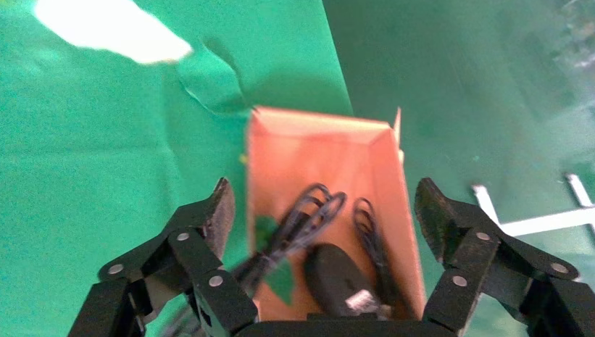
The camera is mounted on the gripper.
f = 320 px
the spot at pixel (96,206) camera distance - 30.5 cm
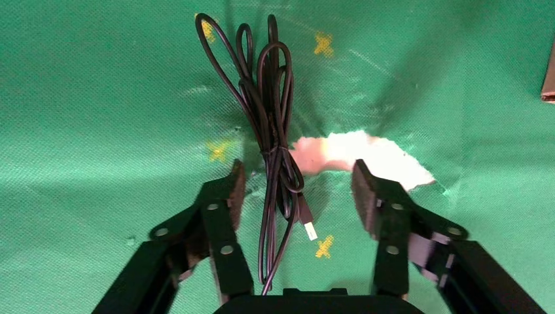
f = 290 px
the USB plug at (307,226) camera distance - 17.8 cm
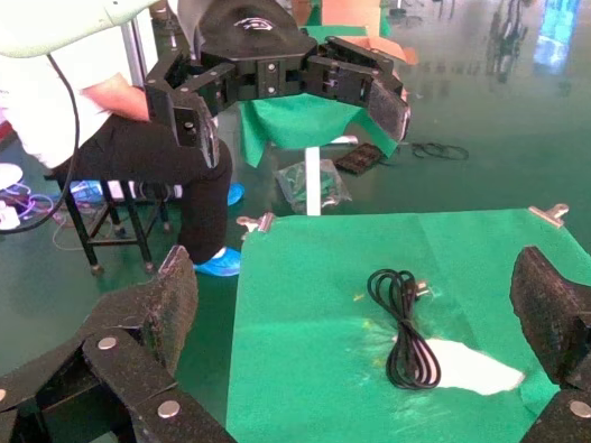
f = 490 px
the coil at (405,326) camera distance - 67.5 cm
